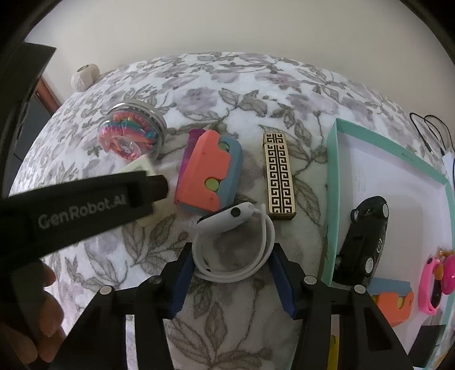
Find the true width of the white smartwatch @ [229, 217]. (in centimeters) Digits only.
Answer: 5.6
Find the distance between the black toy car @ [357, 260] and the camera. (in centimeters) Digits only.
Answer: 8.8
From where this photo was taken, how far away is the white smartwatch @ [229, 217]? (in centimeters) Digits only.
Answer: 10.5
